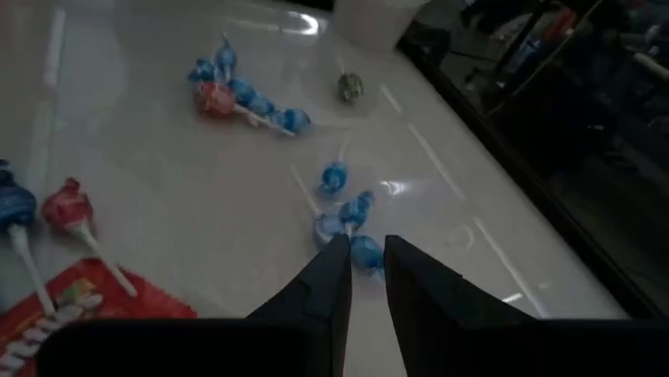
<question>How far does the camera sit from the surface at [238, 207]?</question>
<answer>23.4 centimeters</answer>
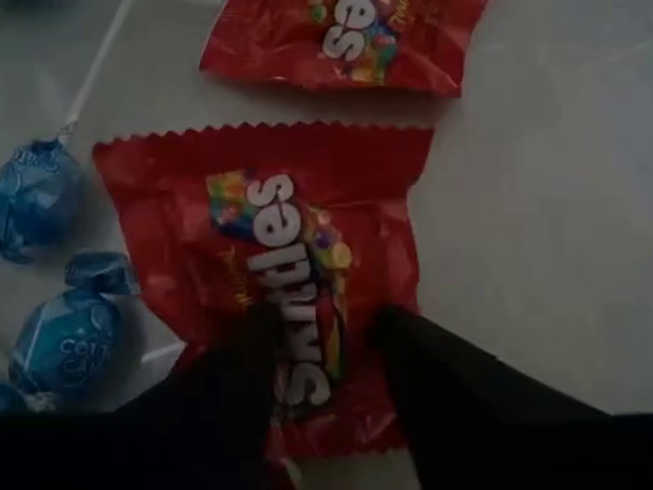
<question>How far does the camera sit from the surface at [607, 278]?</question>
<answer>11.6 centimeters</answer>
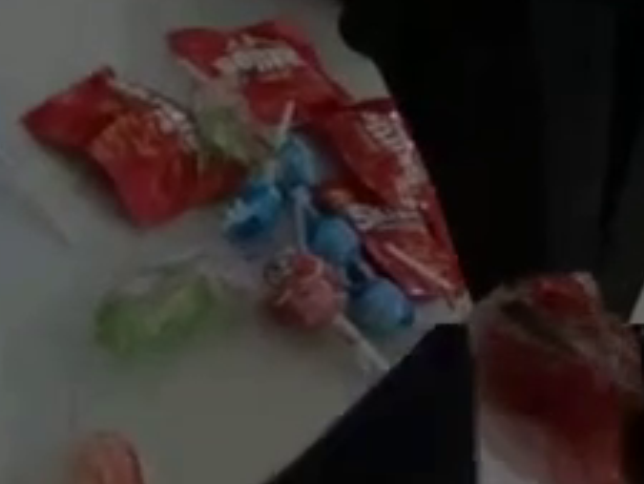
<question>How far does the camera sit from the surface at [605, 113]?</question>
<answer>12.6 centimeters</answer>
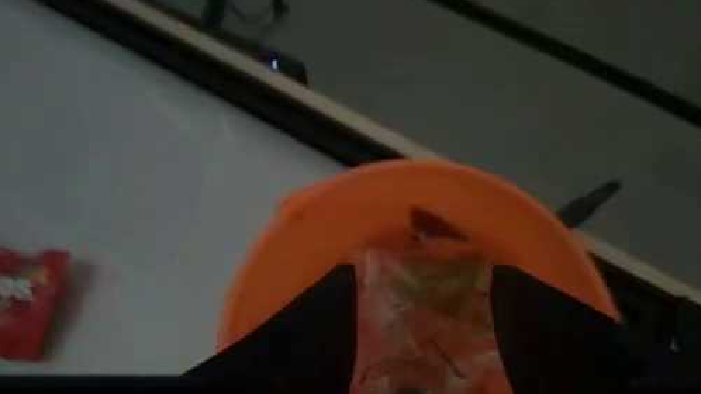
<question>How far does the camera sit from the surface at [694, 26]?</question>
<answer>145.7 centimeters</answer>
